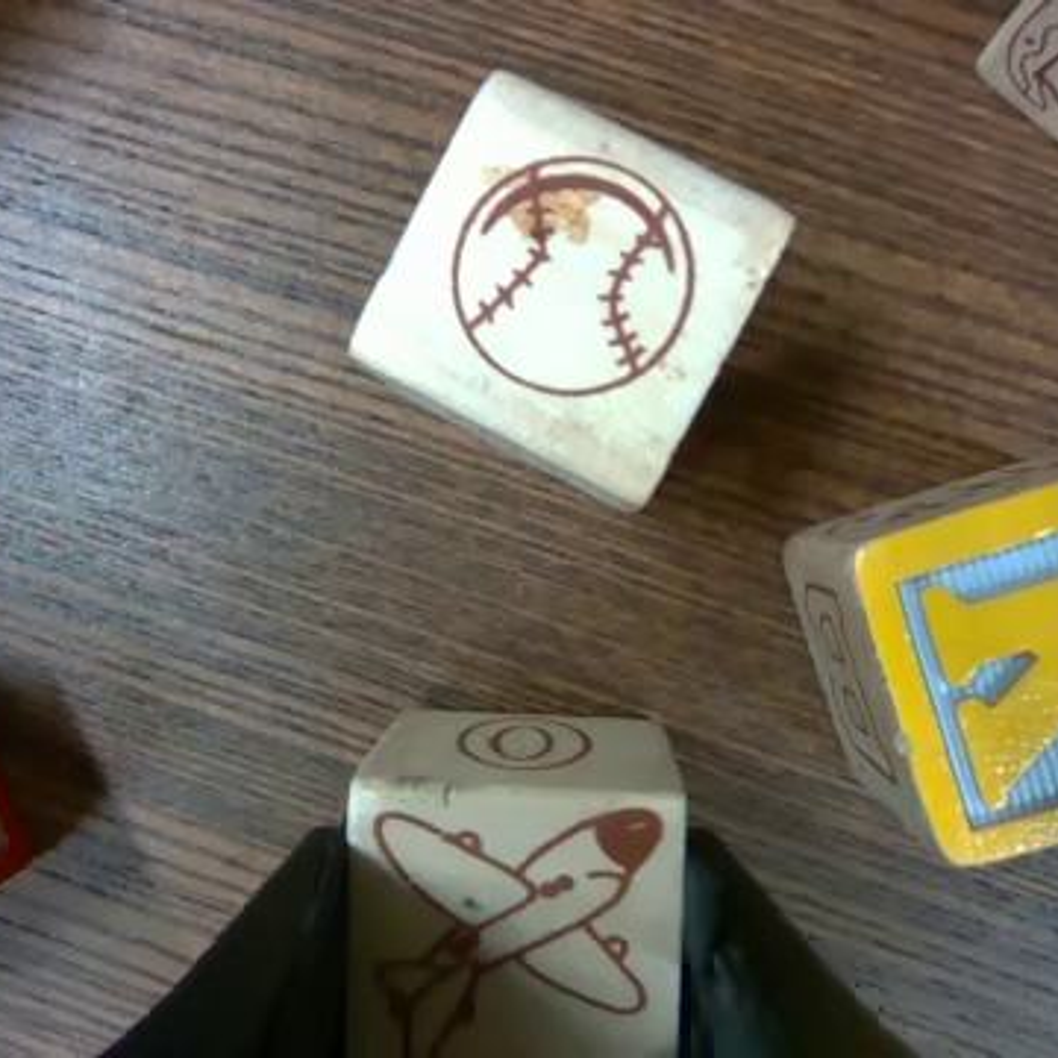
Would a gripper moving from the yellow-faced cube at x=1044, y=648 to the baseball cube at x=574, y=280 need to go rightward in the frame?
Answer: no
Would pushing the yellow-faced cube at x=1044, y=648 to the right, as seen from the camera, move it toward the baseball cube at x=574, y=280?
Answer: no
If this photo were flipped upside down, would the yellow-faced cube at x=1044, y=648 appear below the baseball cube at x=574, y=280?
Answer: no
